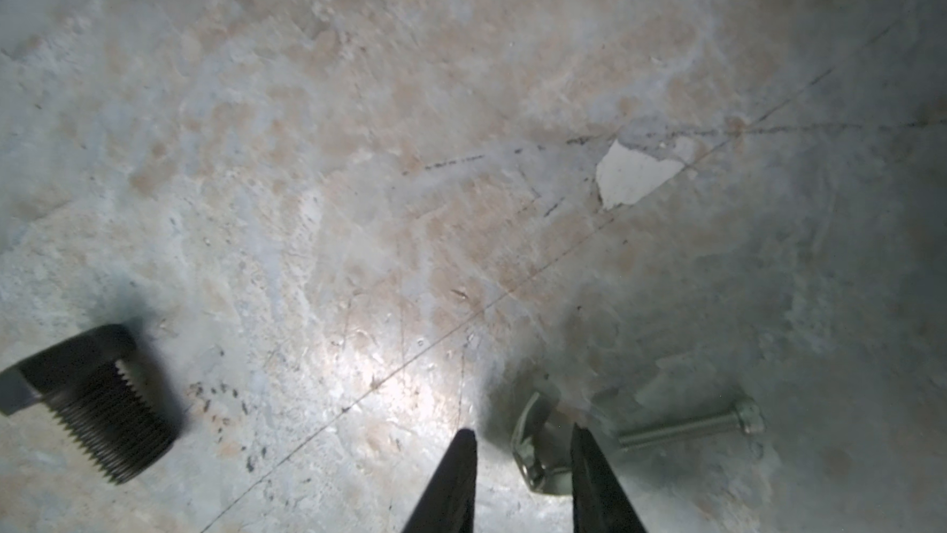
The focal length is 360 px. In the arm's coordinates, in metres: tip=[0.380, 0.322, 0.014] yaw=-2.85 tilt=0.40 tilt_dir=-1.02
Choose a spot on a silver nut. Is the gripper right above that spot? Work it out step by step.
Silver nut: at (540, 449)
Spot straight below the gripper: (516, 431)
Gap right in the picture ≈ 0.007 m
Gap up in the picture ≈ -0.005 m
Picture right, in the arm's axes = (cos(yaw), sin(yaw)) = (cos(-2.85), sin(-2.85)) = (-0.958, -0.287)
Picture up, in the arm's axes = (-sin(yaw), cos(yaw)) = (0.287, -0.958)
Move = gap right × picture right + gap up × picture up = 0.007 × (-0.958, -0.287) + (-0.005) × (0.287, -0.958) = (-0.008, 0.003) m
New position = tip + move = (0.380, 0.322) + (-0.008, 0.003) = (0.372, 0.325) m
Length of the move = √((-0.008)² + 0.003²) = 0.009 m
Lined up (within 0.02 m)? 0.009 < 0.02, so yes
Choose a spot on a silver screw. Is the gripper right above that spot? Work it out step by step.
Silver screw: at (691, 426)
Spot straight below the gripper: (516, 431)
Gap right in the picture ≈ 0.048 m
Gap up in the picture ≈ 0.004 m
Picture right, in the arm's axes = (cos(yaw), sin(yaw)) = (cos(-2.85), sin(-2.85)) = (-0.958, -0.287)
Picture up, in the arm's axes = (-sin(yaw), cos(yaw)) = (0.287, -0.958)
Move = gap right × picture right + gap up × picture up = 0.048 × (-0.958, -0.287) + 0.004 × (0.287, -0.958) = (-0.045, -0.018) m
New position = tip + move = (0.380, 0.322) + (-0.045, -0.018) = (0.335, 0.304) m
Length of the move = √((-0.045)² + (-0.018)²) = 0.048 m
Lined up (within 0.02 m)? 0.048 ≥ 0.02, so no
